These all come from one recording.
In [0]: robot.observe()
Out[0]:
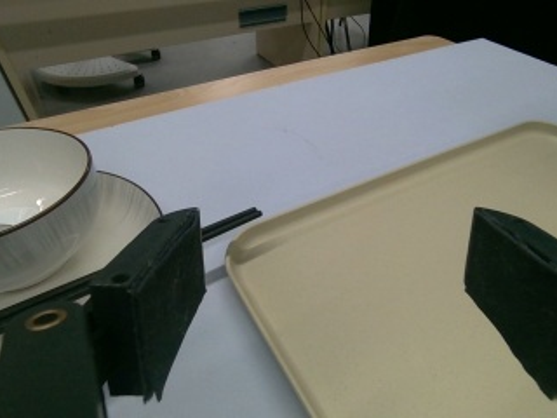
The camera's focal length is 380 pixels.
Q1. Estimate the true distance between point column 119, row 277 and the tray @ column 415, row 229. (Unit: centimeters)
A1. 25.4

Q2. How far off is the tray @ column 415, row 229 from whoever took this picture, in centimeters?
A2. 28.4

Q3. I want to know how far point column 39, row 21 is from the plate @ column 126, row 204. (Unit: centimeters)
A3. 115.3

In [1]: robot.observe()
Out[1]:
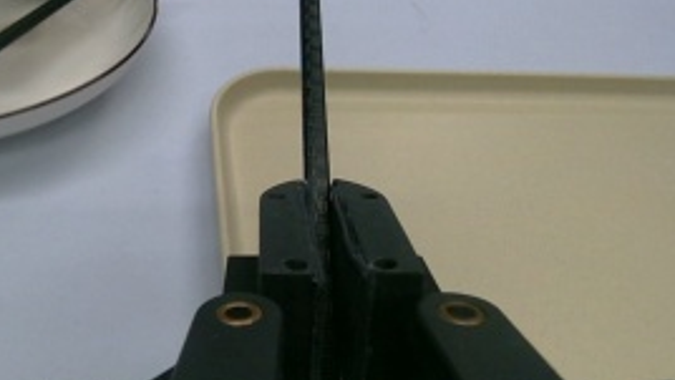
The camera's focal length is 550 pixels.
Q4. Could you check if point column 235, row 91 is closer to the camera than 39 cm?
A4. Yes

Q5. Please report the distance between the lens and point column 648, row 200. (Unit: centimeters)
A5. 26.3

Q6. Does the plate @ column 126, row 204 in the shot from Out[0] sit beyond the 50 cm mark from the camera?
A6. No

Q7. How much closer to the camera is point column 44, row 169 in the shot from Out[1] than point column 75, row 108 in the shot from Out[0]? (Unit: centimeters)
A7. 139.1

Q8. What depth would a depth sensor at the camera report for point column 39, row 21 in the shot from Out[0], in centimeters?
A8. 111.4

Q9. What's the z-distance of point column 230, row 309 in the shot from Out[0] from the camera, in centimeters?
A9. 23.6

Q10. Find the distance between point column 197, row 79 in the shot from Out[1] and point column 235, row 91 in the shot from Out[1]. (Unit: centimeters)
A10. 3.0

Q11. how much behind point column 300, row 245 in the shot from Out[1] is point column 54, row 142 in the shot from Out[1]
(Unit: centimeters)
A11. 13.6

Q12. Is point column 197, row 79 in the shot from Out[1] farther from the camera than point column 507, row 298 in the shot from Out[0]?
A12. Yes

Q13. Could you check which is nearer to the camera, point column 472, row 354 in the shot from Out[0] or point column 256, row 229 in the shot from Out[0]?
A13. point column 472, row 354 in the shot from Out[0]

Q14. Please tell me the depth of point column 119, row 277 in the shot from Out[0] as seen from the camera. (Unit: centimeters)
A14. 6.8

